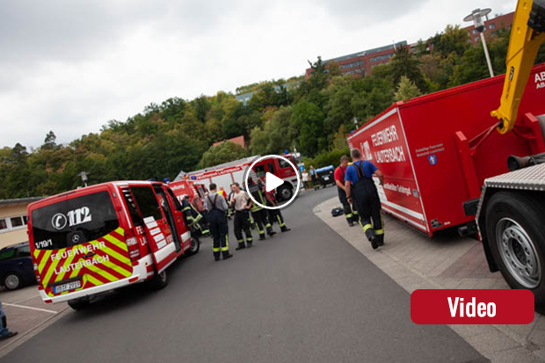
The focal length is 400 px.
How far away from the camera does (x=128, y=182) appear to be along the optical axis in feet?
26.2

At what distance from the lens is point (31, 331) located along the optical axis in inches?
293

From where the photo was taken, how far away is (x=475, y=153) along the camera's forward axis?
21.3ft

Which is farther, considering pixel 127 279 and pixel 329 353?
pixel 127 279

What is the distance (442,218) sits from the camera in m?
6.71

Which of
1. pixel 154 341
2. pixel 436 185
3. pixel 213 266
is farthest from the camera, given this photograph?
pixel 213 266

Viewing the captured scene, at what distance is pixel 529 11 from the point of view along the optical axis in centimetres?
443

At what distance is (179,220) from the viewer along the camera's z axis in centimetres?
1094

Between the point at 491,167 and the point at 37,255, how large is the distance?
798 cm

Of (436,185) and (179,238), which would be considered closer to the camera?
(436,185)

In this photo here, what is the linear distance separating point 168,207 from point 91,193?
3.18 m

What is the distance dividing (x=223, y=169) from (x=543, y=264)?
77.7 ft

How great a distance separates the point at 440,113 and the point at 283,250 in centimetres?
469

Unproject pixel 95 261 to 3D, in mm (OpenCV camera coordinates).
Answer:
(-3089, 1395, 6953)

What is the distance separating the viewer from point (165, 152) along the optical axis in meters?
70.9

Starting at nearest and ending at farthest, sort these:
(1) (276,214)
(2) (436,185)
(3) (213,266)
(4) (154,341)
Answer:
1. (4) (154,341)
2. (2) (436,185)
3. (3) (213,266)
4. (1) (276,214)

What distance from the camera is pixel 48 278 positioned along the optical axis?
711cm

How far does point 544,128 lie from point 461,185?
1.47 metres

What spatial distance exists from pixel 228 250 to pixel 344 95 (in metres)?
56.5

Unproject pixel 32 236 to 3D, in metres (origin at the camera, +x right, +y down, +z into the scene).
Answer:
(-4.34, 1.00, 7.22)

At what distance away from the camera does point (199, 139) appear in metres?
73.2

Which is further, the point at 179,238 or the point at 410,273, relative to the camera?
the point at 179,238

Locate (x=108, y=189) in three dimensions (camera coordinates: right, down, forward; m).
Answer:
(-2.95, 0.14, 7.18)
